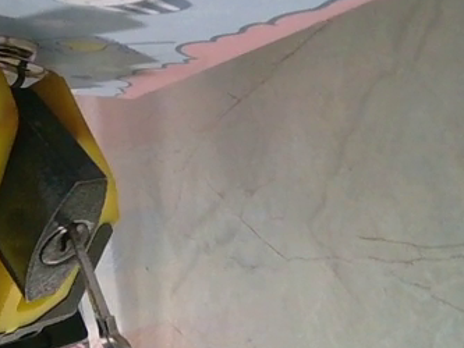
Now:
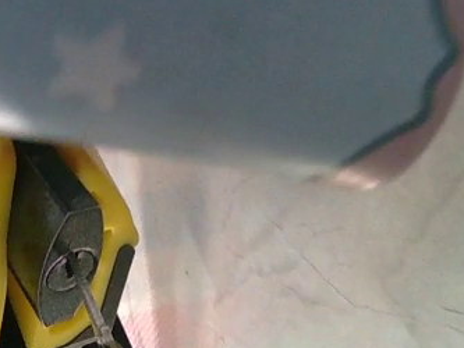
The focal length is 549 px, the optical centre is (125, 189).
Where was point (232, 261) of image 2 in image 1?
[183, 243]
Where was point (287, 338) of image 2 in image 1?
[233, 313]
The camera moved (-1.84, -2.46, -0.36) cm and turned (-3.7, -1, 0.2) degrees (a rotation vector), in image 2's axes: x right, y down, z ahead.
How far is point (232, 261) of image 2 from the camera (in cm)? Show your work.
In image 1: (183, 243)
Lens distortion: small
Corrected for the turn = (183, 243) rotated by (3.7, 1, -0.2) degrees = (193, 207)
Parallax in y = 207 - 261 = -54 px
Pixels from centre = 207 - 189 = 18 px
Depth = (focal length * move down - pixels from centre * move ahead) / parallax = (549 * (-2.46) - 18 * (-0.36)) / (-54) = (-1350.54 - (-6.48)) / (-54) = -1344.06 / (-54) = 24.9 cm
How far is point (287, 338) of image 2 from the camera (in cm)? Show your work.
In image 1: (233, 313)
Lens distortion: small
Corrected for the turn = (233, 313) rotated by (3.7, 1, -0.2) degrees = (242, 276)
Parallax in y = 276 - 338 = -62 px
Pixels from centre = 276 - 189 = 87 px
Depth = (focal length * move down - pixels from centre * move ahead) / parallax = (549 * (-2.46) - 87 * (-0.36)) / (-62) = (-1350.54 - (-31.32)) / (-62) = -1319.22 / (-62) = 21.3 cm
